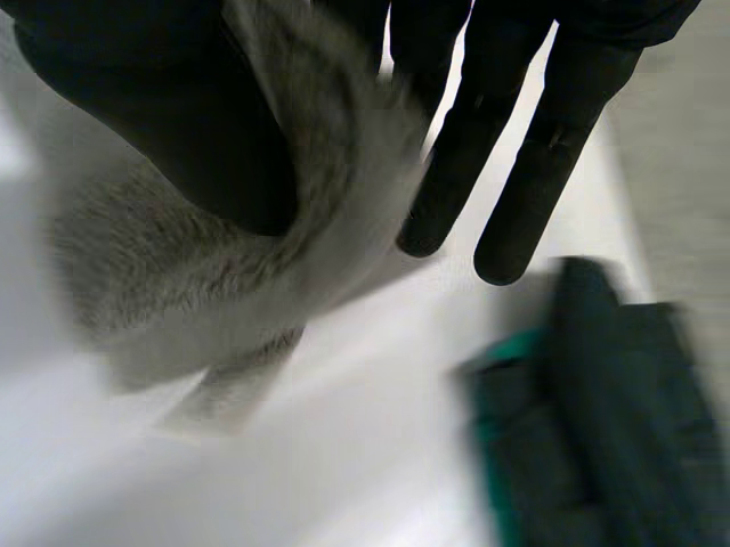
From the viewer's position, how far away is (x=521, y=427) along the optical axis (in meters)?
0.279

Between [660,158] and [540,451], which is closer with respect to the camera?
[540,451]

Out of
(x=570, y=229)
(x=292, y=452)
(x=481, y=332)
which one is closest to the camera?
(x=292, y=452)

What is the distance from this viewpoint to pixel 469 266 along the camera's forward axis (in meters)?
0.353

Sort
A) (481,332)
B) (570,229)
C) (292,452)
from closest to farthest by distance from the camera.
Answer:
(292,452) < (481,332) < (570,229)

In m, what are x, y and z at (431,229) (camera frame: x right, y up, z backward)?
(0.021, 0.012, -0.133)

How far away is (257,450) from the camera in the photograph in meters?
0.243

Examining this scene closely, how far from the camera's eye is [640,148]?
0.562 meters

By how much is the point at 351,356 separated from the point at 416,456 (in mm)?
87

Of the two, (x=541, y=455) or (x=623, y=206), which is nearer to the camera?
(x=541, y=455)

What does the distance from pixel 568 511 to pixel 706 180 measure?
45.7 cm

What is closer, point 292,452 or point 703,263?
point 292,452

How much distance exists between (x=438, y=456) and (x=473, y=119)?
0.251 meters

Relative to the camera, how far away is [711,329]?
0.561 m

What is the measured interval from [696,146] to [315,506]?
0.569 meters

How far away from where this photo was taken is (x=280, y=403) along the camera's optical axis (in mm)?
250

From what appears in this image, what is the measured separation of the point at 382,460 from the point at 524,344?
0.437 feet

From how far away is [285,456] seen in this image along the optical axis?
251 millimetres

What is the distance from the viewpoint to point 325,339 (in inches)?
10.45

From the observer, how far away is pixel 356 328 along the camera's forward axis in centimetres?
27.9

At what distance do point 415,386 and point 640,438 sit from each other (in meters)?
0.134

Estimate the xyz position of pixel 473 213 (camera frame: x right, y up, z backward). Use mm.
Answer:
(93, 46, -369)

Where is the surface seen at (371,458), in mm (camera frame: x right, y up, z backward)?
(6, -118, -280)
